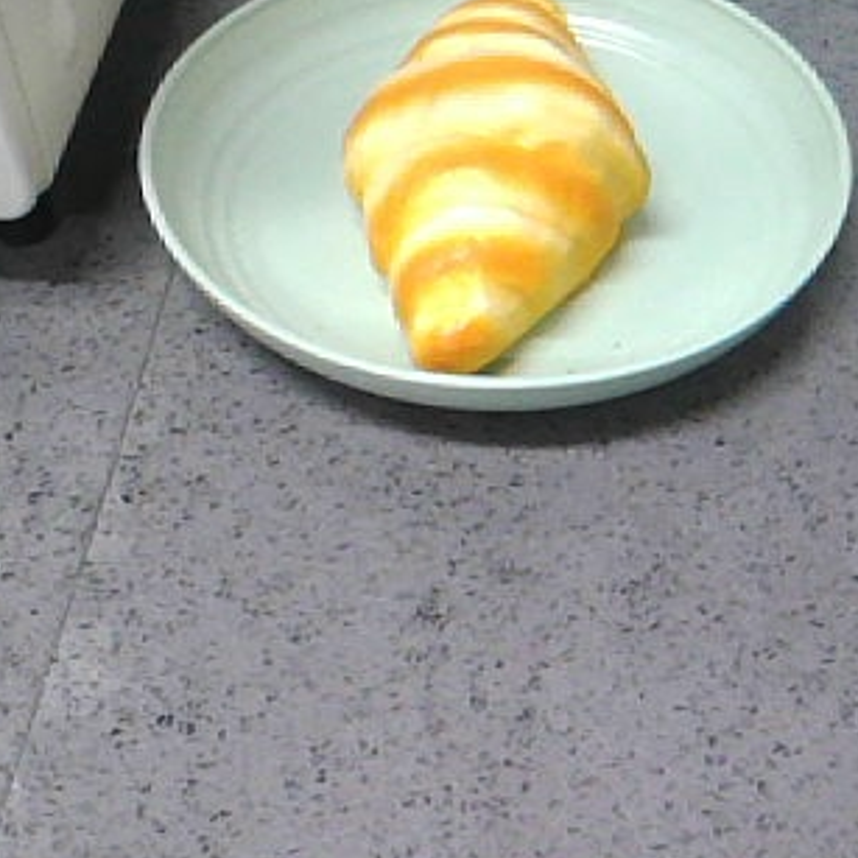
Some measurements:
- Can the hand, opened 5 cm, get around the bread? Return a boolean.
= false
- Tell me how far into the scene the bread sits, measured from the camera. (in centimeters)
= 35.4
